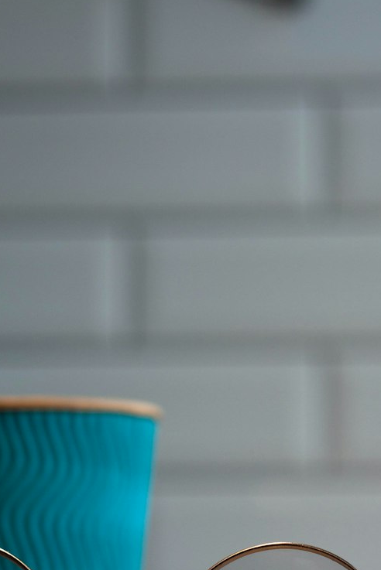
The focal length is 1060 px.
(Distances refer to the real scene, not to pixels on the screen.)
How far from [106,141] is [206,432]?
32cm

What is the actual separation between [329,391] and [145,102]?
353 mm

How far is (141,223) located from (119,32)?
0.67ft

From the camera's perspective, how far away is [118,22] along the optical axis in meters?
1.13

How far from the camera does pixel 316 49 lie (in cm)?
112

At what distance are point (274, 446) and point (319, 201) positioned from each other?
25cm

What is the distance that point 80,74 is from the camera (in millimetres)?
1124

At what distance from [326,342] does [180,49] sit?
341 mm

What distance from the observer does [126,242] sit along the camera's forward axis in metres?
1.10

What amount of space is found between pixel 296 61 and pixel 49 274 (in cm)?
34

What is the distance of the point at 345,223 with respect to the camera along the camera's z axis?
1.09 m

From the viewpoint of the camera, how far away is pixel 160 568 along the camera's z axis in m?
1.03

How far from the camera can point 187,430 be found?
1051 mm

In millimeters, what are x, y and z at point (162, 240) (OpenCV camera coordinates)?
(-29, -45, 1093)

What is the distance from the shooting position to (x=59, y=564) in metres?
0.43

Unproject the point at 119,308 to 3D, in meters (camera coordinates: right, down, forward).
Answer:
(-0.07, 0.02, 1.08)

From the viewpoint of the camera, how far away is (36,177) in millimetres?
1105

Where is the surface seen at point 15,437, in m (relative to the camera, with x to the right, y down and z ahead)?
(-0.07, 0.06, 0.43)
